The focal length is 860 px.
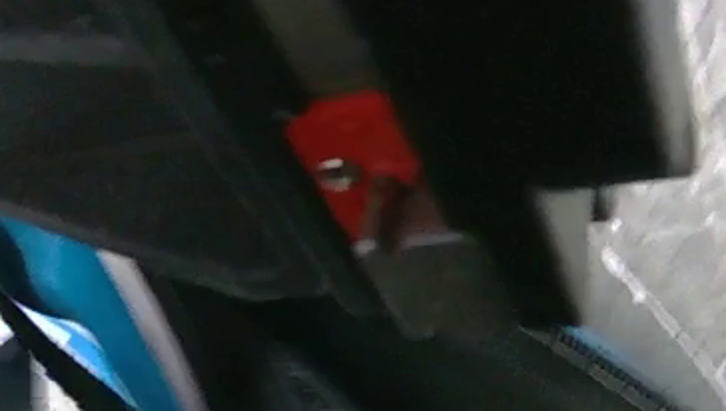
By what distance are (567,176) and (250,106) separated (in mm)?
18

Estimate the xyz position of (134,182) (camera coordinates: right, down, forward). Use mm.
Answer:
(-21, -2, 77)

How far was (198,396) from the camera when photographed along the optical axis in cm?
12.1

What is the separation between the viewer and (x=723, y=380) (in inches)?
12.47

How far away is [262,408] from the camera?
0.118 meters

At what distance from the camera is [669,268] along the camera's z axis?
31.2 centimetres

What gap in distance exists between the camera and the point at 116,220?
0.076 metres

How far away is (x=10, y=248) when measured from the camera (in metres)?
0.113

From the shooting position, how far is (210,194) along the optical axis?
0.236 feet

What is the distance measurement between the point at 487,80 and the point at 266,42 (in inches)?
0.45

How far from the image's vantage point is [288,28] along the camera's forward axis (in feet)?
0.149

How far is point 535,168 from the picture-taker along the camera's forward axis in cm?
4.9

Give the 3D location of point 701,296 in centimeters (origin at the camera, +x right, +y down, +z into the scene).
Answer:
(11.0, 3.1, 31.4)

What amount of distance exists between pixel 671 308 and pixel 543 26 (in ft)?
0.944

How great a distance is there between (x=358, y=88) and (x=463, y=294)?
1.6 cm

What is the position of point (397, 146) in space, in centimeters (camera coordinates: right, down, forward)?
(0.2, -0.3, 5.0)
